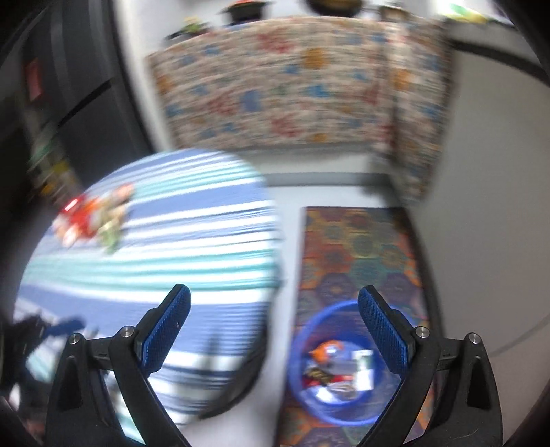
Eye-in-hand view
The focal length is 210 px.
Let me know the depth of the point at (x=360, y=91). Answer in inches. 25.6
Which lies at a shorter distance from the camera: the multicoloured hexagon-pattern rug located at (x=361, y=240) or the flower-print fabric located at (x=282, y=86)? flower-print fabric
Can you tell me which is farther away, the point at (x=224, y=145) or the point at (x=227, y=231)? point at (x=224, y=145)
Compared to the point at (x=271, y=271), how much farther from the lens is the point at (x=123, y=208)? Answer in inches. 3.7
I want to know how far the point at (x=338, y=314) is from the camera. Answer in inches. 16.3
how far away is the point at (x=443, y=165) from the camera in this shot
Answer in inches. 17.9
